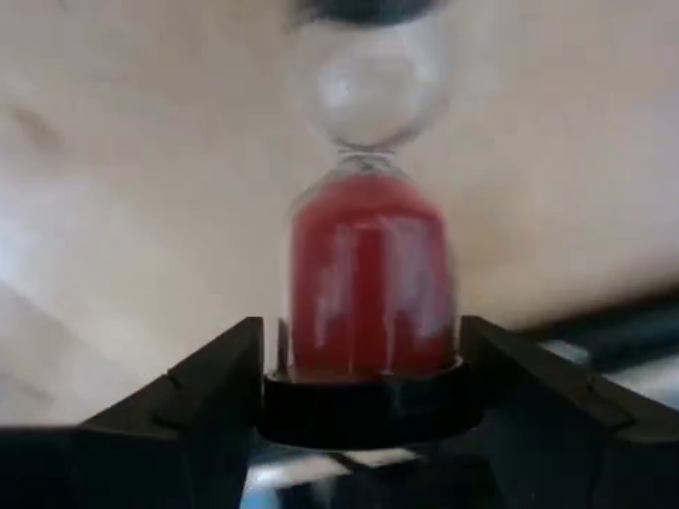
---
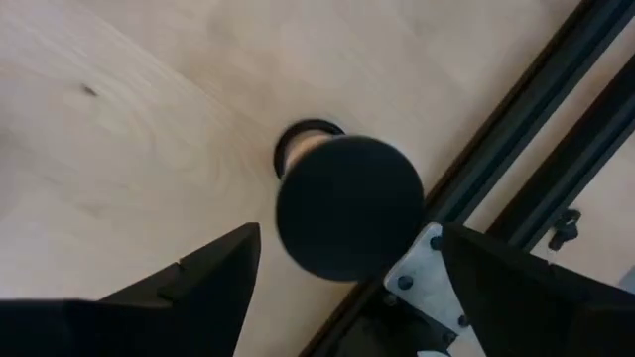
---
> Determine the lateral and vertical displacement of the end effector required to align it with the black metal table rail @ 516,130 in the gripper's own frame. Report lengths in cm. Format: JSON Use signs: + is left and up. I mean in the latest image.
{"left_cm": -10.4, "up_cm": 1.8}
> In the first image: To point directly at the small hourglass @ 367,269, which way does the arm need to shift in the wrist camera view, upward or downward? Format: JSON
{"answer": "up"}
